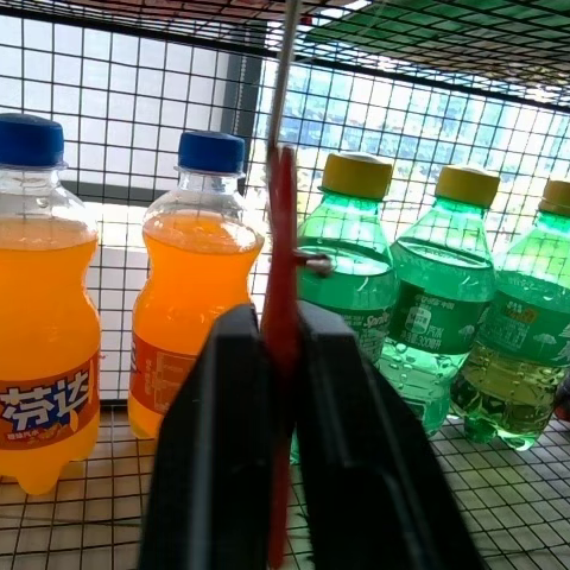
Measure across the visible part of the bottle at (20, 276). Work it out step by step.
Real span ≈ 16.0 cm
Edge pixels: (16, 114), (26, 491)
Span in the image = √((26 - 16)² + (491 - 114)²) = 377 px
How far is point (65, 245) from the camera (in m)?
0.186
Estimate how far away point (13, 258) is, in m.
0.177
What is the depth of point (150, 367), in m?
0.222
